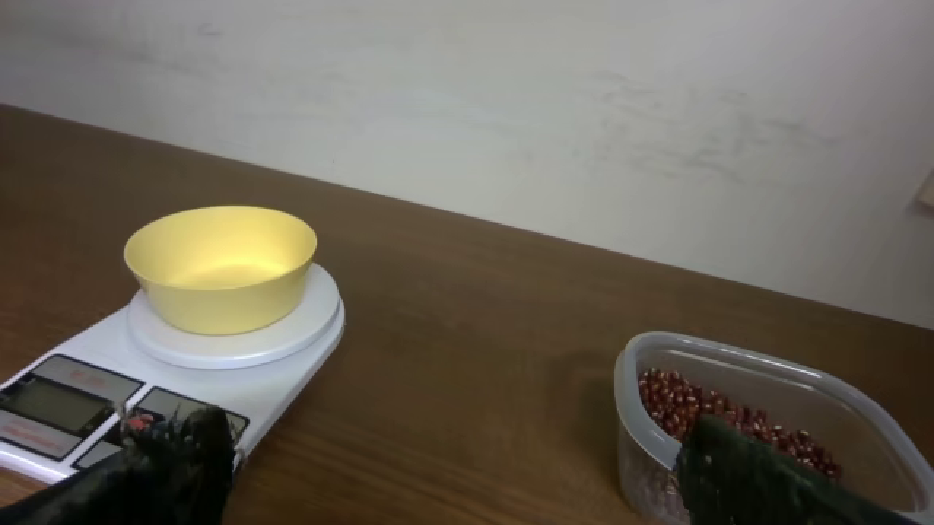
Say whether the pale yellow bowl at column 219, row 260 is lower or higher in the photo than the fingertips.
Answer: higher
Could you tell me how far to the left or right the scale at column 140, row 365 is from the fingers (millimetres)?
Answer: left: 205 millimetres
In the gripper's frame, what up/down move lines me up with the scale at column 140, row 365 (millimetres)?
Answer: down: 112 millimetres
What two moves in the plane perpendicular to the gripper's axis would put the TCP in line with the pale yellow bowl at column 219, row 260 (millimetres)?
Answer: left: 192 millimetres; down: 81 millimetres
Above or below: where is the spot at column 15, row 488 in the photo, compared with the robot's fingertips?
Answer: below
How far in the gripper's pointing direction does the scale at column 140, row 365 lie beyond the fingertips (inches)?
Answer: approximately 6.7 inches
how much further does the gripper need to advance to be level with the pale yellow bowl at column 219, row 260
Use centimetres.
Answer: approximately 26.3 centimetres
